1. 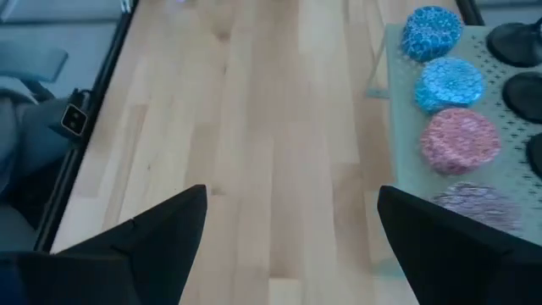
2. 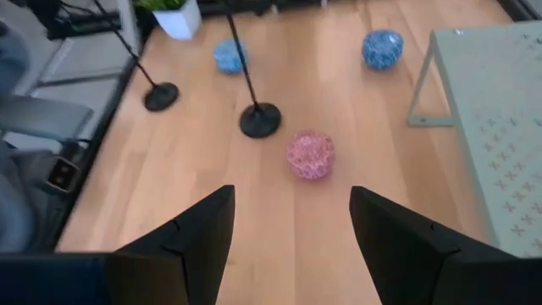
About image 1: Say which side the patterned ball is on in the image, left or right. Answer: right
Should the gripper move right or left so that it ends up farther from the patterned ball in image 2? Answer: left
